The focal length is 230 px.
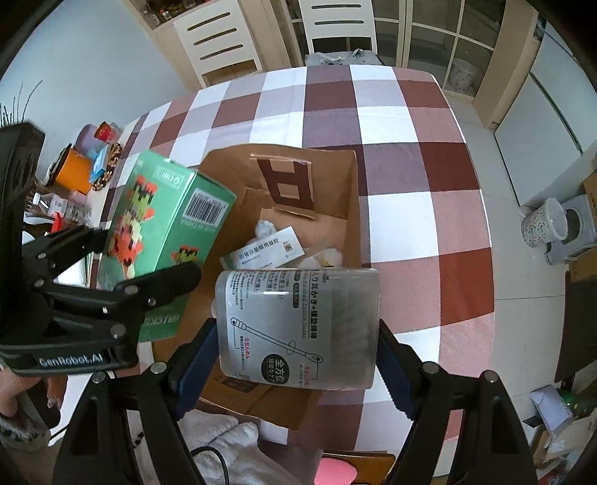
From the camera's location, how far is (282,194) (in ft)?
0.859

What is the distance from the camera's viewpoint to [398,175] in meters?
0.313

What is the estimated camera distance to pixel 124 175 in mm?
476

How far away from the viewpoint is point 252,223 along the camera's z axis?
0.977ft

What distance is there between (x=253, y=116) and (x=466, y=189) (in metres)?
0.430

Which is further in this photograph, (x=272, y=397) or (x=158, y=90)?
(x=158, y=90)

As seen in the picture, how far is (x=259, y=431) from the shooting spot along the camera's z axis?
282 mm

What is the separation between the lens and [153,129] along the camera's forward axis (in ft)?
1.630

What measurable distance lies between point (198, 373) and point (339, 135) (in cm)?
39.4

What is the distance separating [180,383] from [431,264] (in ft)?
1.020

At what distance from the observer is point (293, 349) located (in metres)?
0.107

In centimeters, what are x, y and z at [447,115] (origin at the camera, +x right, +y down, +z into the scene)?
(29.7, -27.4, 31.4)

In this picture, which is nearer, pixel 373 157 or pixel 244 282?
pixel 244 282

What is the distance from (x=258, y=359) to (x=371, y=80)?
53.3cm

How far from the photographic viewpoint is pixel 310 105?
0.386 meters

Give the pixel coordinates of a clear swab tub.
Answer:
[299, 328]

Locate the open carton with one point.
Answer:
(351, 209)

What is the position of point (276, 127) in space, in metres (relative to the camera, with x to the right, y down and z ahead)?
(-0.040, -0.247, 0.392)

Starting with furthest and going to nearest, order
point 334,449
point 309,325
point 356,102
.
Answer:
point 356,102, point 334,449, point 309,325

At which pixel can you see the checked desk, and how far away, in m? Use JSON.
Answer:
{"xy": [392, 123], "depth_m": 0.335}

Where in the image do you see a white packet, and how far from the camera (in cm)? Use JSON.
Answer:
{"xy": [269, 248], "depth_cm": 25.1}
